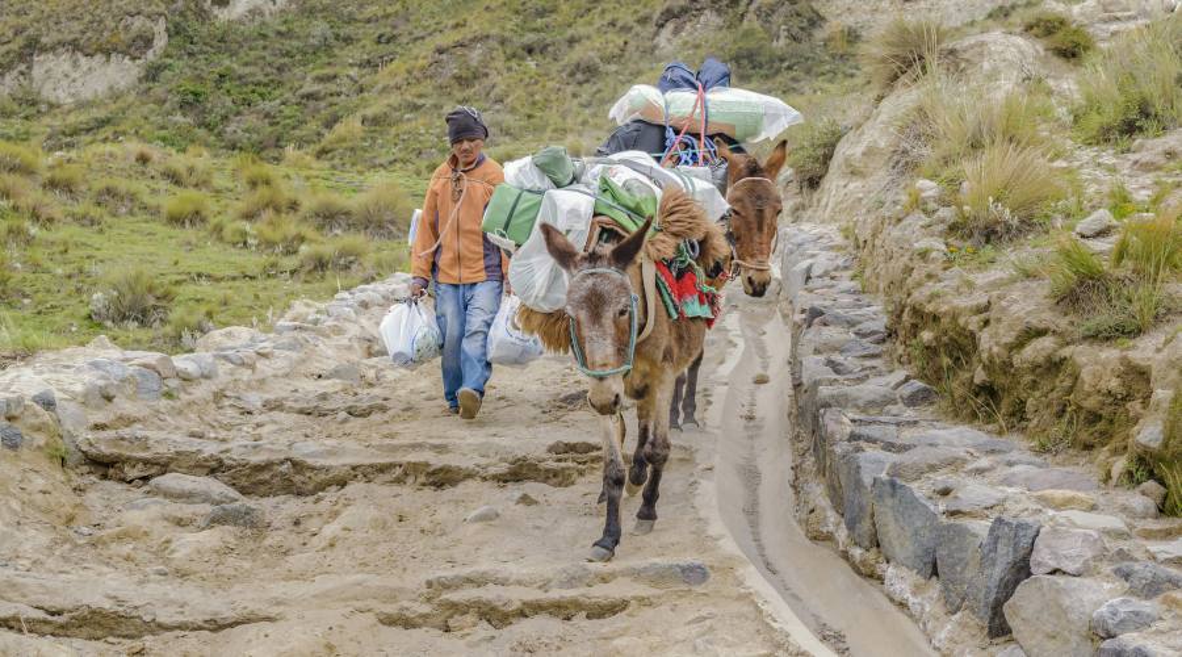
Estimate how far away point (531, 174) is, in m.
5.94
